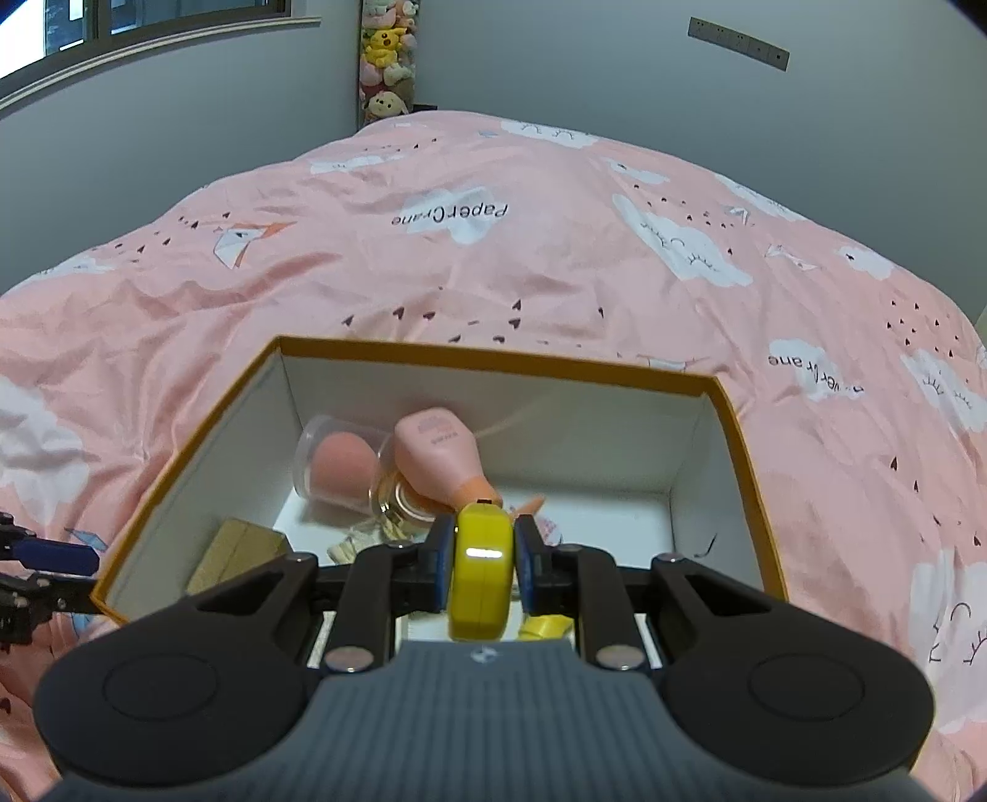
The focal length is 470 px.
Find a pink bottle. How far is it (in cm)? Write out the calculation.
Pixel: (441, 457)
Opposite edges: (405, 479), (477, 450)
Apparent span = sqrt((477 - 405)^2 + (479 - 450)^2) = 78 px
Real span ≈ 5.0 cm
Depth = focal length * real span / apparent span = 470 * 5.0 / 78 = 30.1 cm
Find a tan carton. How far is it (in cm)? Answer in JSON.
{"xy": [238, 553], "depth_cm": 22.5}
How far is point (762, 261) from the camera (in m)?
0.657
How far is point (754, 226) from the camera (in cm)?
77.1
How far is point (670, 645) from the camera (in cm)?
7.0
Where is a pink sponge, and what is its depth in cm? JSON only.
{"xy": [343, 463], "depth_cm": 30.0}
